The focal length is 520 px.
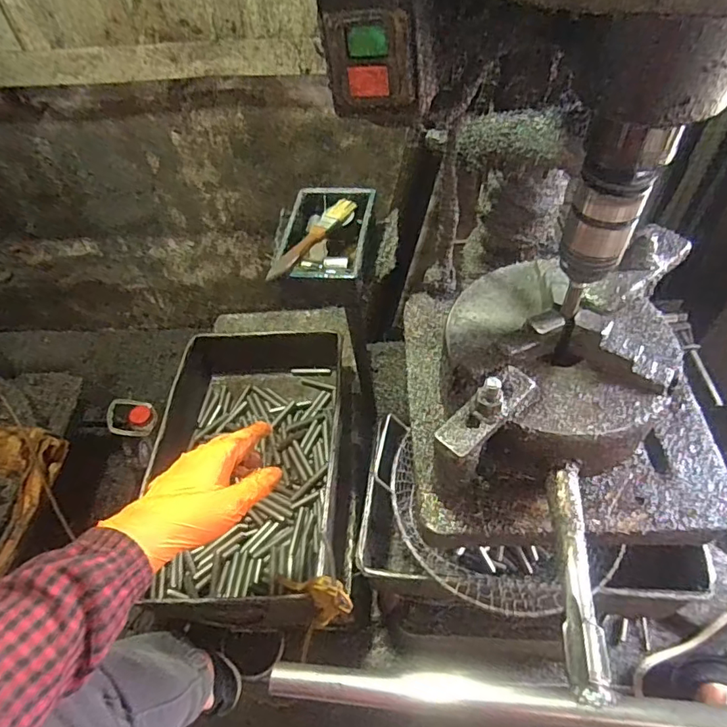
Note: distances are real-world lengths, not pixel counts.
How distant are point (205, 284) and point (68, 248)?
43.4 centimetres

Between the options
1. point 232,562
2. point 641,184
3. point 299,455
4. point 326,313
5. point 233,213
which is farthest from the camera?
point 233,213

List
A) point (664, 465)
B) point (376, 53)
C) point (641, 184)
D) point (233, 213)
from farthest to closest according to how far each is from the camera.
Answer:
1. point (233, 213)
2. point (664, 465)
3. point (641, 184)
4. point (376, 53)

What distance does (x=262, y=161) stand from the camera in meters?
1.337

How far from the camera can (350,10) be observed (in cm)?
27.4

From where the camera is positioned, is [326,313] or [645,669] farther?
[326,313]

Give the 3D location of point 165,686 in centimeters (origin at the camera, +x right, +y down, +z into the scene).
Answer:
(-21.3, 34.7, 55.7)

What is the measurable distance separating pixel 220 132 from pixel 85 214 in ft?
1.794

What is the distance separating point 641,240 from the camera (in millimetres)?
464

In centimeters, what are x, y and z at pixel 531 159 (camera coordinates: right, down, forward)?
(15.0, -18.2, 45.9)

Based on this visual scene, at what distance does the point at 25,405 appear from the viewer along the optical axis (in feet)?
4.016

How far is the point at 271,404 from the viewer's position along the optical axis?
0.967 m

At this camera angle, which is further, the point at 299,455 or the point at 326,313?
the point at 326,313

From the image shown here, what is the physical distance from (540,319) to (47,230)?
1.664 m

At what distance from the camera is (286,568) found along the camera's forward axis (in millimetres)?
745

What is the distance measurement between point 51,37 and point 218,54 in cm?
34.2

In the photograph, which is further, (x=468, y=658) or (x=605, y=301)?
(x=468, y=658)

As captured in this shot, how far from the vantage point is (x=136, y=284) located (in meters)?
1.771

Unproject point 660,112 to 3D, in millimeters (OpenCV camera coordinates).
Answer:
(147, -124, 255)

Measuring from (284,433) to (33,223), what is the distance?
1.224 metres

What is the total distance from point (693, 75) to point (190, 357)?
83.5 centimetres

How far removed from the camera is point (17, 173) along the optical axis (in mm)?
1397

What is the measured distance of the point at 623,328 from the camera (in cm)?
45.5
